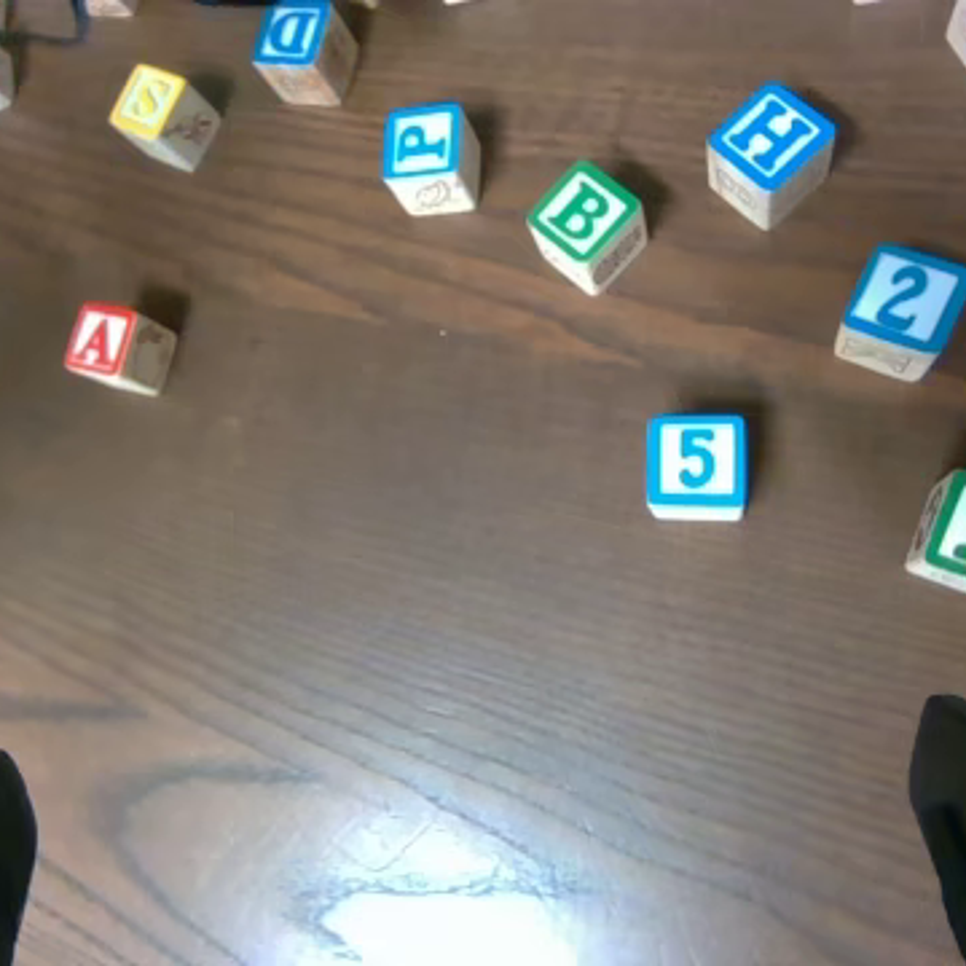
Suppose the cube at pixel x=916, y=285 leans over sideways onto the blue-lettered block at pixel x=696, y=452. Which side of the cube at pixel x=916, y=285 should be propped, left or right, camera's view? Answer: left
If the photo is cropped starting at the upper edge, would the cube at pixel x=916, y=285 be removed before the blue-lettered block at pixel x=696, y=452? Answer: yes
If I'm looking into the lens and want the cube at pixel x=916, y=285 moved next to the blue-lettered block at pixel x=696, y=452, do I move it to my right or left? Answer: right
